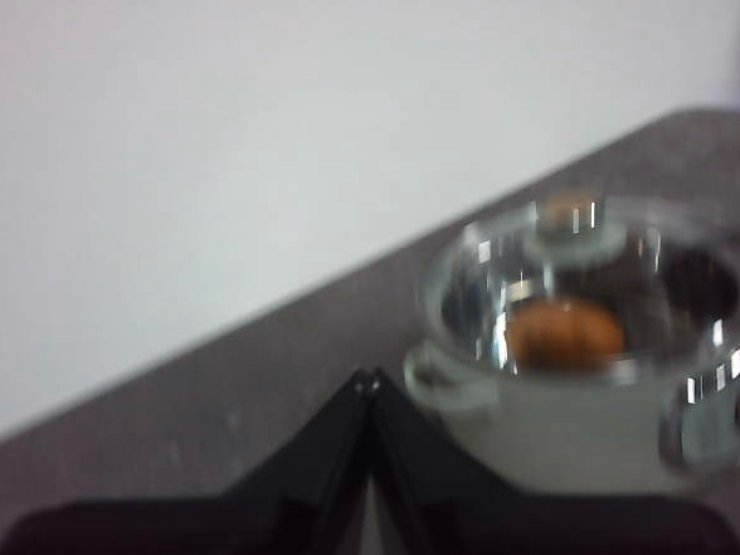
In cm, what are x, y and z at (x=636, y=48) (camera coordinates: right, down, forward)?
(44.5, -38.3, 95.9)

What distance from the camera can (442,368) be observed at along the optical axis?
0.40m

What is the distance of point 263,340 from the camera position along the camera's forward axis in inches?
28.44

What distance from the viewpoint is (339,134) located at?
756 millimetres

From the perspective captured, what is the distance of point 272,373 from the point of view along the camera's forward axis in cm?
65.9

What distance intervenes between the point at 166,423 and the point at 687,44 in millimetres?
1046

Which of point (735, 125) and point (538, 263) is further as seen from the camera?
point (735, 125)

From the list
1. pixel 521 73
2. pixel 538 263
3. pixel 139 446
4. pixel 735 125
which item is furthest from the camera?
pixel 735 125

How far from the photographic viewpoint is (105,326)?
69.3 centimetres

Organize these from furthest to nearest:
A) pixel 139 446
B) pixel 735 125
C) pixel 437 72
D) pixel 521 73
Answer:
pixel 735 125
pixel 521 73
pixel 437 72
pixel 139 446

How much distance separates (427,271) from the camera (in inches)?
18.98

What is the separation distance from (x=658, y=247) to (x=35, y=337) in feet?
2.15

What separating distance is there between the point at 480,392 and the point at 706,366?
128mm

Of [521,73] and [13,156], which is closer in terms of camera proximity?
[13,156]

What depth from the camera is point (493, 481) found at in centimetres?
8.3

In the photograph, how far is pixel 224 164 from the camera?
2.273 ft

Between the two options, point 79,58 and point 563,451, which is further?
point 79,58

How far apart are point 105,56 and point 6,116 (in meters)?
0.11

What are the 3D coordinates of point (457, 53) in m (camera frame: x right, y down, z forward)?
(0.122, -0.314, 0.800)

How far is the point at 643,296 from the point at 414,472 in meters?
0.47

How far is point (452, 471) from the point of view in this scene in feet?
0.28

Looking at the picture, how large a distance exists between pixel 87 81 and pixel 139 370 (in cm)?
35.2

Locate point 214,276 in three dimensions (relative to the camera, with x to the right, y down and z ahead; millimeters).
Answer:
(-201, -2, 739)
